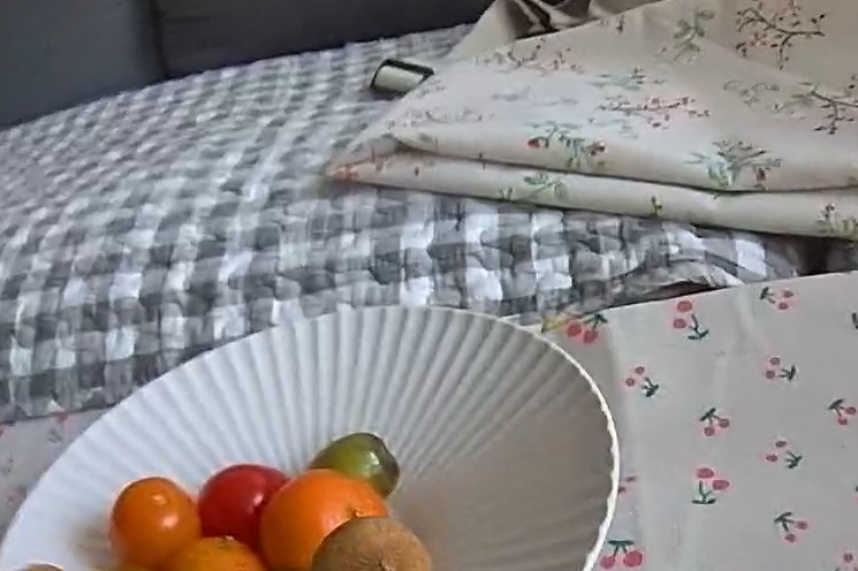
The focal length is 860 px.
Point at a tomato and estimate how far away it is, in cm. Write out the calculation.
Position in the image: (156, 518)
Opposite edges: (114, 548), (186, 493)
Size in the image = √((186 − 114)² + (548 − 493)²) = 91 px
True size ≈ 3.1 cm
Depth = focal length × true size / size in the image = 860 × 3.1 / 91 = 29.3 cm
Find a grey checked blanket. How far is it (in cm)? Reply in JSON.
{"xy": [78, 253], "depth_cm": 46.3}
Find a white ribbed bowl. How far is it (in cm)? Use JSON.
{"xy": [494, 424], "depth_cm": 29.9}
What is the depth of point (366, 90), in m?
0.643
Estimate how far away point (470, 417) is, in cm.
30.9
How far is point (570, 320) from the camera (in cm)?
35.1
